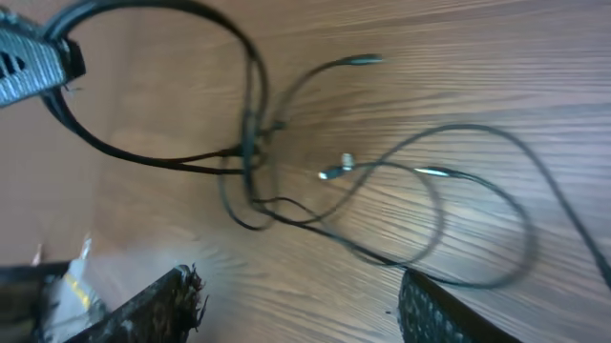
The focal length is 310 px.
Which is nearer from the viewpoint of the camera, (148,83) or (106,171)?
(148,83)

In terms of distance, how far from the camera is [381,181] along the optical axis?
37.5 centimetres

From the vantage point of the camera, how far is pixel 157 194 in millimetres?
675

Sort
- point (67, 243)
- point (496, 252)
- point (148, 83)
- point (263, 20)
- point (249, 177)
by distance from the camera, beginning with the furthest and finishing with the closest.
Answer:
point (67, 243) → point (148, 83) → point (263, 20) → point (249, 177) → point (496, 252)

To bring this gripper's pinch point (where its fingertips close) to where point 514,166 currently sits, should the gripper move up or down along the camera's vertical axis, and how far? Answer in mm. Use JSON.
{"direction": "up", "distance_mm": 38}

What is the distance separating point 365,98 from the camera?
40.3 cm

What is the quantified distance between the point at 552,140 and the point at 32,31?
37.6 cm

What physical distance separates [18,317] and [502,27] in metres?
4.548

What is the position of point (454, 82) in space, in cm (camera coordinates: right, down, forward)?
(16.8, -9.7, 34.0)

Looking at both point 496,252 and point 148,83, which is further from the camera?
point 148,83

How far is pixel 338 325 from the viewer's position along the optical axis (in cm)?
38.3

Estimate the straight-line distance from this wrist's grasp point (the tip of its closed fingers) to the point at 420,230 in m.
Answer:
0.280

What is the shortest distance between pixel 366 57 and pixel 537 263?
0.298m

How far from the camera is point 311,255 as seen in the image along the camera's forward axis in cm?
42.0

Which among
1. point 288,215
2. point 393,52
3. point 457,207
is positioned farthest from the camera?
point 288,215

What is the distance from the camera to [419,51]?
368mm

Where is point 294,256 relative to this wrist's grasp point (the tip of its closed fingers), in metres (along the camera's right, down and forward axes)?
(-0.012, 0.088, 0.341)

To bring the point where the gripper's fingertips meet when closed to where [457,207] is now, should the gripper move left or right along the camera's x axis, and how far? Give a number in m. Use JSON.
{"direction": "right", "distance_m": 0.162}

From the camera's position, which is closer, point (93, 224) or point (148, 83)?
point (148, 83)

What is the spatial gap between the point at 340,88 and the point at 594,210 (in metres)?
0.297

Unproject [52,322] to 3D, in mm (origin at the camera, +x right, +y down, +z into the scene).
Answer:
(-2557, 1564, 3142)

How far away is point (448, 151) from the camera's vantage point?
335 millimetres

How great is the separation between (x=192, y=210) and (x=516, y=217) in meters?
0.510

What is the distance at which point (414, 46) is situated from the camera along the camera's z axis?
1.223 ft

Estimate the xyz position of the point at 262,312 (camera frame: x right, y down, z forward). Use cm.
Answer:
(-6.0, 21.1, 45.7)

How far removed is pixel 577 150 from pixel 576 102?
0.143 feet

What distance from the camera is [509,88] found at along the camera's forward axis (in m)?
0.309
